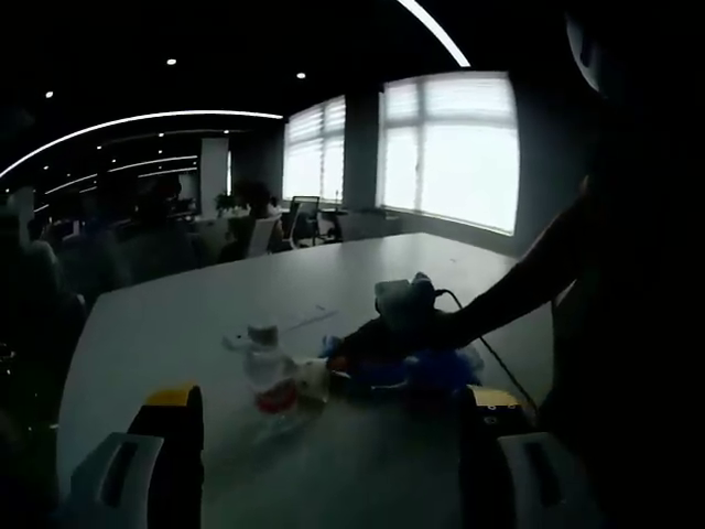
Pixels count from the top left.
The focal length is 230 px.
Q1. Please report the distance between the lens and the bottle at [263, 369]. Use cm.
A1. About 23.2 cm

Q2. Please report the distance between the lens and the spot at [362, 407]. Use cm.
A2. About 32.0 cm

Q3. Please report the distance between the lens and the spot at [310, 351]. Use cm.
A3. About 43.7 cm

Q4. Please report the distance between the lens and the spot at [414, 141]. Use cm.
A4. About 211.9 cm

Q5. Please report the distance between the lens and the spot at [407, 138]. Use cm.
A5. About 217.3 cm

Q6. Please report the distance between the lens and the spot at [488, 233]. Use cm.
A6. About 179.5 cm

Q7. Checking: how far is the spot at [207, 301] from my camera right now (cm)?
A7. About 61.4 cm

